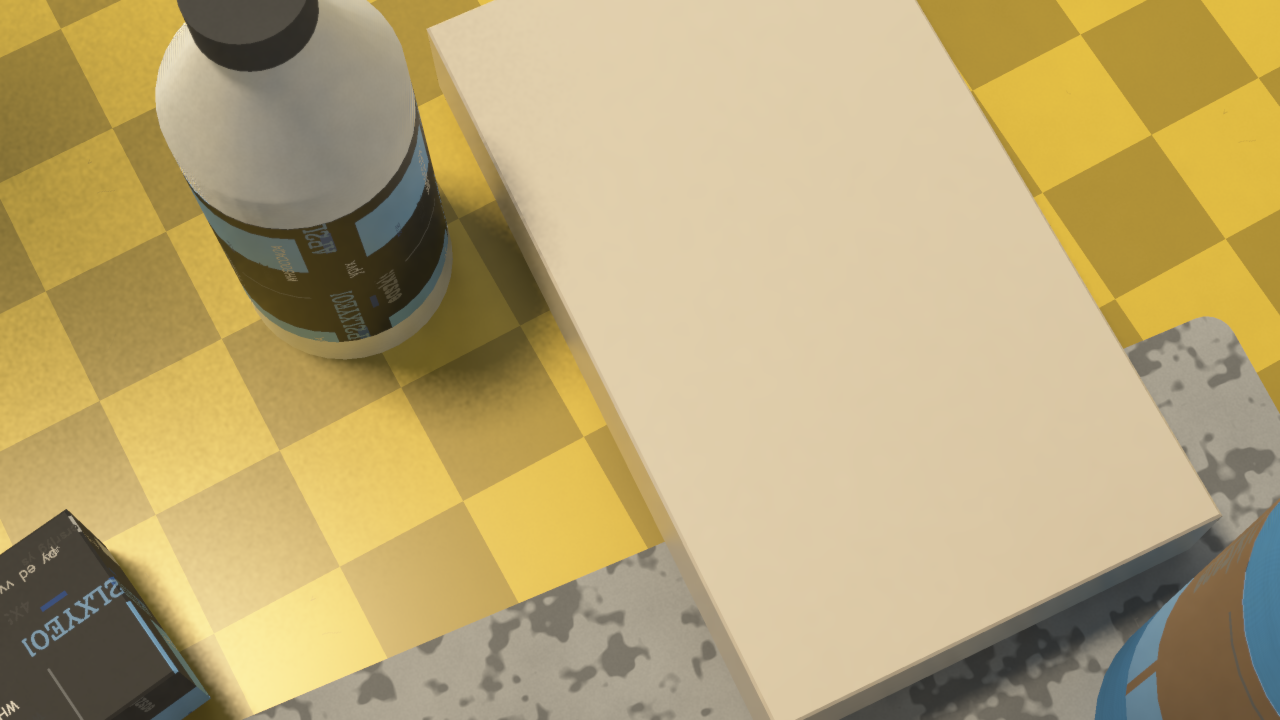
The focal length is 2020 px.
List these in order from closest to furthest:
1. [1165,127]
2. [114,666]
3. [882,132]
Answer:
[114,666] < [882,132] < [1165,127]

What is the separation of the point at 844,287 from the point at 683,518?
0.080 metres

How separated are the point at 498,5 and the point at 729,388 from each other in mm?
135

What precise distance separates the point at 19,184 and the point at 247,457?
4.51 inches

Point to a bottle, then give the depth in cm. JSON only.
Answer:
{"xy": [309, 167], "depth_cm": 48.2}

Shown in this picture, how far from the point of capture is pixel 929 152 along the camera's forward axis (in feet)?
1.873

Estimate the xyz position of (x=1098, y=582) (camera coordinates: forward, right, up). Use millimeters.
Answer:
(543, 123, -60)

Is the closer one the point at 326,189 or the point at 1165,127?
the point at 326,189

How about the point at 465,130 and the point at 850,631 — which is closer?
the point at 850,631

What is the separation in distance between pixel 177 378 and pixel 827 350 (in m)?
0.192

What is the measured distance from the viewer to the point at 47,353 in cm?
59.6

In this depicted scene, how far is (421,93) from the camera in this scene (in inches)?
24.53

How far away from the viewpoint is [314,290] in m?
0.542

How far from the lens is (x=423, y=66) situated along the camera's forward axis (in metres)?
0.626

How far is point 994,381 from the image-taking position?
548mm

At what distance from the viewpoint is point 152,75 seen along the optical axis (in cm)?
62.6

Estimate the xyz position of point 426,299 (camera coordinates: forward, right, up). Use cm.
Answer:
(58.5, -6.2, 1.8)

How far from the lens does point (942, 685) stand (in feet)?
1.833
